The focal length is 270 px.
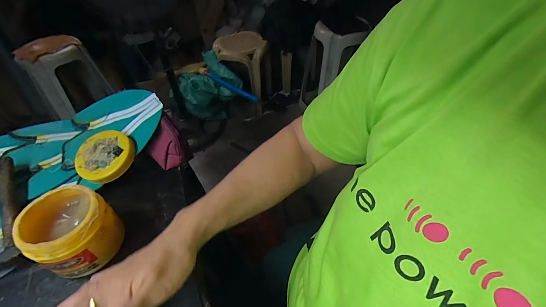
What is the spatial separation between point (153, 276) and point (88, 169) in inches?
10.99

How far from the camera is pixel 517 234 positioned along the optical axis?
149 millimetres

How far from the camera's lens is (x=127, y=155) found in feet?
1.462

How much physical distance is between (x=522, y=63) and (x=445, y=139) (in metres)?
0.054

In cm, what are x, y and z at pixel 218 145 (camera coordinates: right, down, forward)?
(-31.1, -4.7, 151.2)

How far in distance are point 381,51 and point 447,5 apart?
0.162 ft

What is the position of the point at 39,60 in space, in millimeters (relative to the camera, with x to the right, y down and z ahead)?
(-1149, -456, 1309)

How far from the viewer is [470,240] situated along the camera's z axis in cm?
16.8

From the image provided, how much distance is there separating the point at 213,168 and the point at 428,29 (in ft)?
4.551

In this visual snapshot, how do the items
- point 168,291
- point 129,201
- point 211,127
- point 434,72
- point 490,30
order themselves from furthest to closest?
1. point 211,127
2. point 129,201
3. point 168,291
4. point 434,72
5. point 490,30

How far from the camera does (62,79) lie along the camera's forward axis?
159.0cm

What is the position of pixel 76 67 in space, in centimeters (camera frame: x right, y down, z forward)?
(-107.2, -47.3, 145.3)

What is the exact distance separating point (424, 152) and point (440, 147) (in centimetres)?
1.0

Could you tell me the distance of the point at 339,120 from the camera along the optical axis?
0.280 metres

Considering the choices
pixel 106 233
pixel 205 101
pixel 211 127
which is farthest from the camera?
pixel 211 127

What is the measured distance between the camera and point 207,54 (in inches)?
63.44

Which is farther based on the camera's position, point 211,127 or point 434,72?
point 211,127

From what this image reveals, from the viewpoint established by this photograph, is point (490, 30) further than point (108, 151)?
No

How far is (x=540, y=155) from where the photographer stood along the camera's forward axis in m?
0.136

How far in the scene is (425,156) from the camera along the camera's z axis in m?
0.181

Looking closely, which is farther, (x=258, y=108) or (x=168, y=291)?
(x=258, y=108)

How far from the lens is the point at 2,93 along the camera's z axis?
5.829 feet

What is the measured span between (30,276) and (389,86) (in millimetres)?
494
